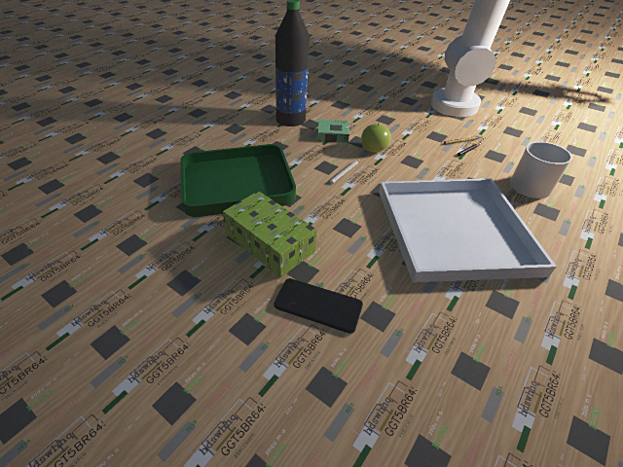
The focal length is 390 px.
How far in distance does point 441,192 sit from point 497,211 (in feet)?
0.404

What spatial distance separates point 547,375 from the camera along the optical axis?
62.6 centimetres

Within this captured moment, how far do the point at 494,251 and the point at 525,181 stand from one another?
23.2cm

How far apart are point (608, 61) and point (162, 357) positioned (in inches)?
73.04

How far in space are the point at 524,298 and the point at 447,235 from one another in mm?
178

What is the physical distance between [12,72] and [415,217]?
1503 mm

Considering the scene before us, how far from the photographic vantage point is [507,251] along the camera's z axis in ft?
2.654

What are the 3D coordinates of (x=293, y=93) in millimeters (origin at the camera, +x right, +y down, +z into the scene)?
(-51, -380, 1070)

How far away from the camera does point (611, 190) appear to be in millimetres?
980

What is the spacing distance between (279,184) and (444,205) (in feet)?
1.223

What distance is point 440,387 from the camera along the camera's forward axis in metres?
0.598

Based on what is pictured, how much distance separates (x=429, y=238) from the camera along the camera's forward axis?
82.3 centimetres

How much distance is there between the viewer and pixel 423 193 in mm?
933

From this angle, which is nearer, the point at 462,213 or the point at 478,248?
the point at 478,248

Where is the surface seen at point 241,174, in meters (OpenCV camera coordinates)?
(-0.172, -0.144, 0.952)

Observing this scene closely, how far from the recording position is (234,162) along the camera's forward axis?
0.986 meters

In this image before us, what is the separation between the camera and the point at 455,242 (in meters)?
0.819

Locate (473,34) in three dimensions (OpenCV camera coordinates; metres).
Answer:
(0.425, -0.527, 1.087)

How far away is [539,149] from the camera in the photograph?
954 millimetres
